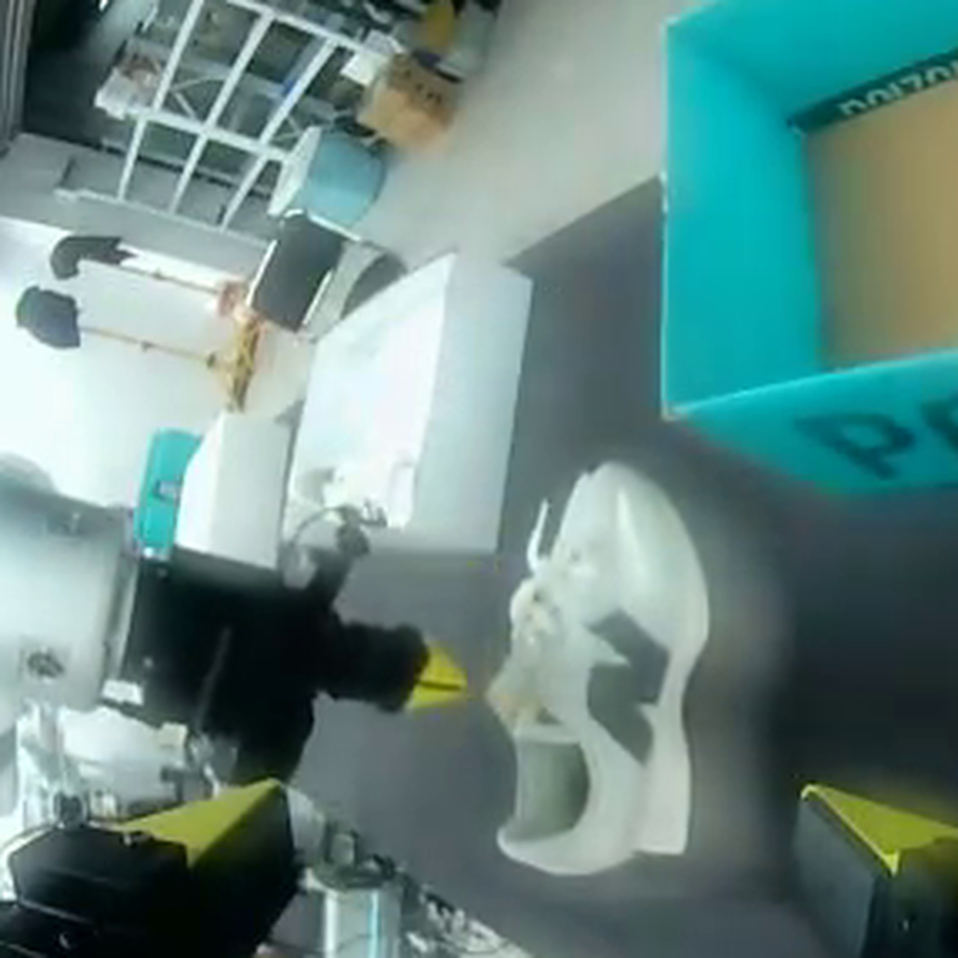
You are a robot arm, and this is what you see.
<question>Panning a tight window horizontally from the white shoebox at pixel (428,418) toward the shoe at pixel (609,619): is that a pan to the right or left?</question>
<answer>Right.</answer>
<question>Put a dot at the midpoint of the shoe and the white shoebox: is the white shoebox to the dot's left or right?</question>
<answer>Left.</answer>
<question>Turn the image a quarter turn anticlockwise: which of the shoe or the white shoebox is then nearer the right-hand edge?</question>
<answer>The shoe.</answer>
